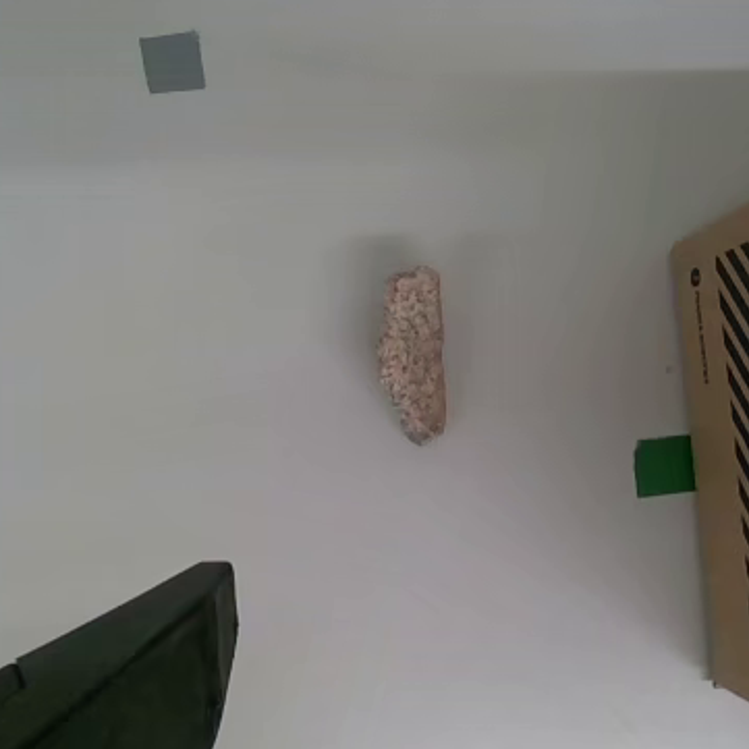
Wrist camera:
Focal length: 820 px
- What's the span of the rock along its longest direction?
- around 2.6 inches
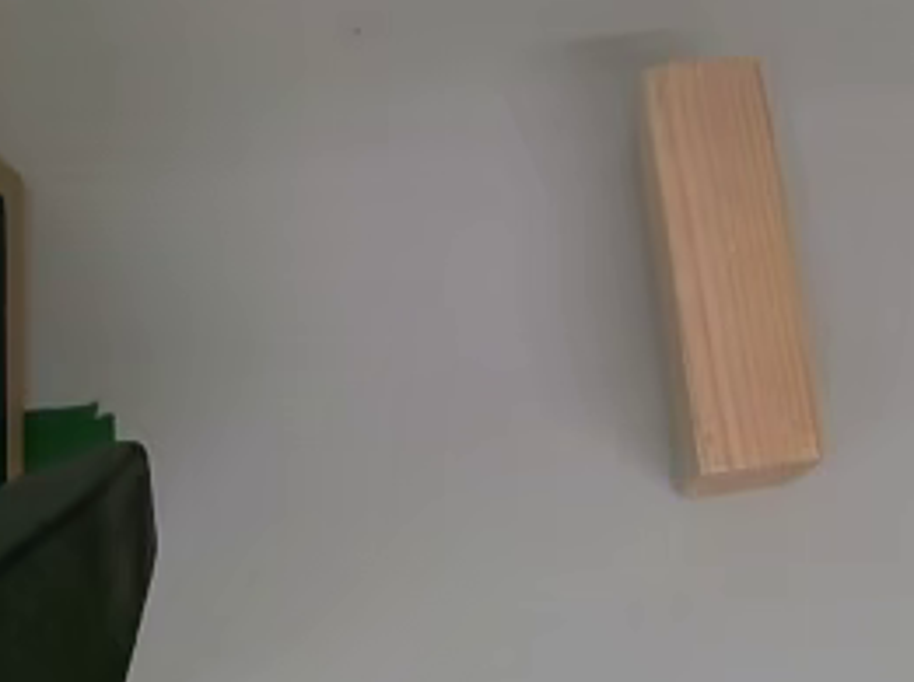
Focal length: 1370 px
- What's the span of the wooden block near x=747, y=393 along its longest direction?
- around 5.0 inches
